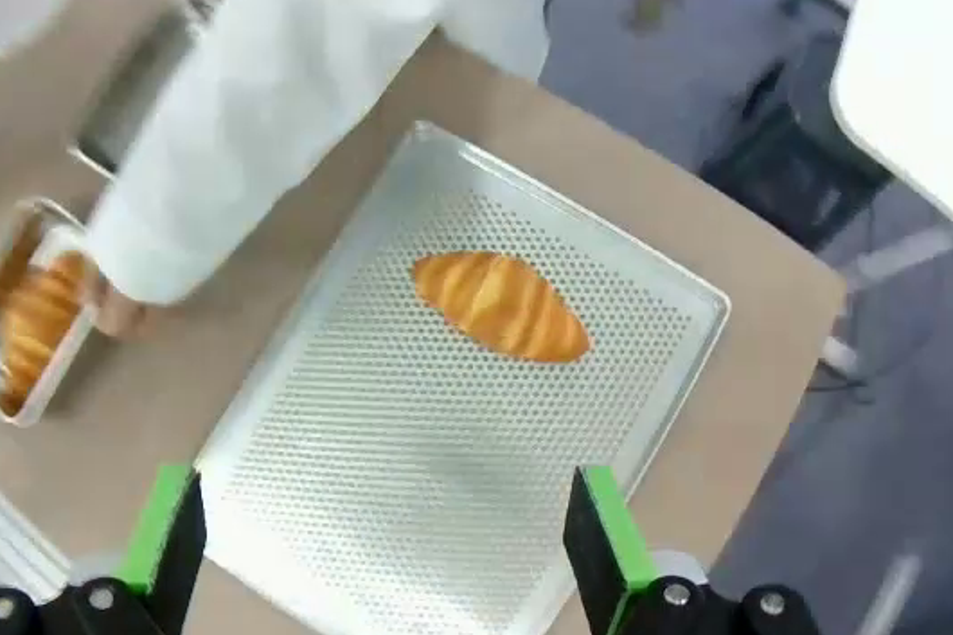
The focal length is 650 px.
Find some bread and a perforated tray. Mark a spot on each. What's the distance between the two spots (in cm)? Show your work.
Bread: at (491, 295), depth ≈ 46.8 cm
Perforated tray: at (389, 463), depth ≈ 50.5 cm
Offset in the image plane ≈ 15.2 cm
Depth offset = 50.5 - 46.8 = 3.7 cm
Total distance = sqrt(offset in the image plane^2 + depth offset^2) = sqrt(15.2^2 + 3.7^2) = 15.6 cm
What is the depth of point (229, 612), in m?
0.501
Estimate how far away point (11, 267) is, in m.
0.548
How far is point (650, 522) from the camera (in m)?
0.467
